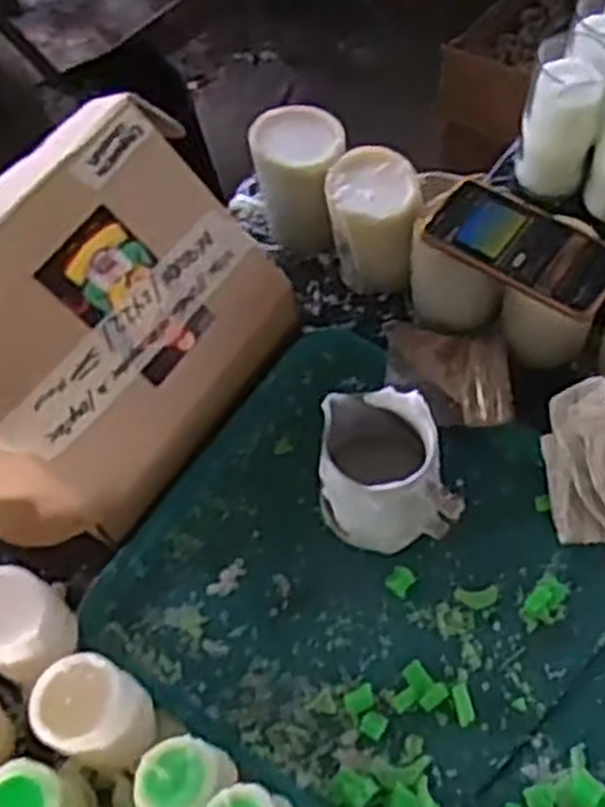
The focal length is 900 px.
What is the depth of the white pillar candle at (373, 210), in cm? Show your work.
Endpoints: (373, 145), (373, 293)
Actual size ≈ 13.5 cm
Size in pixels = 293 − 145 = 148 px
Depth = focal length × actual size / size in pixels = 900 × 13.5 / 148 = 82.1 cm
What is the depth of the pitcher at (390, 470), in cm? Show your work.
Endpoints: (387, 386), (386, 555)
Actual size ≈ 13.0 cm
Size in pixels = √((387 − 386)² + (555 − 386)²) = 169 px
Depth = focal length × actual size / size in pixels = 900 × 13.0 / 169 = 69.2 cm
